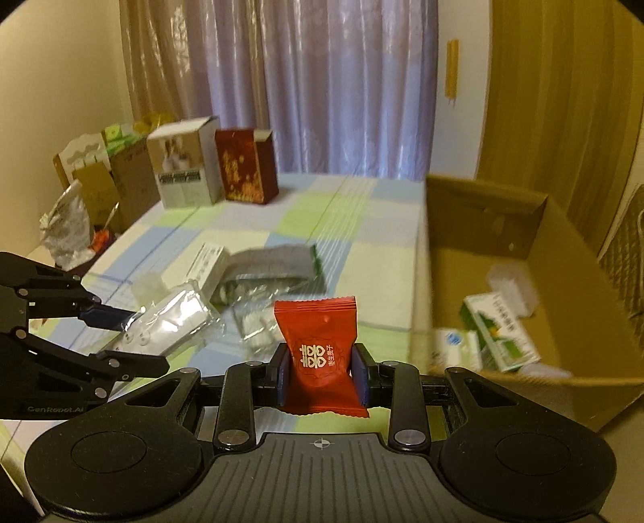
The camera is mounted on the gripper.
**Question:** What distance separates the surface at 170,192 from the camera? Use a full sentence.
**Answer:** The estimated depth of the surface at 170,192 from the camera is 57.8 cm.

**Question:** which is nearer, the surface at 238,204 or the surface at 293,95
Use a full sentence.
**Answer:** Between the surface at 238,204 and the surface at 293,95, the one closer to the camera is the surface at 238,204.

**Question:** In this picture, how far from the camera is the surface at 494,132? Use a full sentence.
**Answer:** The surface at 494,132 lies at roughly 52.7 cm from the camera.

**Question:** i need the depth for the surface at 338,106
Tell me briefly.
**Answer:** The depth of the surface at 338,106 is 127.2 cm.

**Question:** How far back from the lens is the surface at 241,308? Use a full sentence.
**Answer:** In this image, the depth of the surface at 241,308 is roughly 37.5 cm.

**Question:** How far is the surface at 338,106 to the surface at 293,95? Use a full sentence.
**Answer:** The distance of the surface at 338,106 from the surface at 293,95 is about 22.3 cm.

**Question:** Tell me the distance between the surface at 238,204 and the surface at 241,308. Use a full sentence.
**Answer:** Going straight from the surface at 238,204 to the surface at 241,308 covers 30.2 cm.

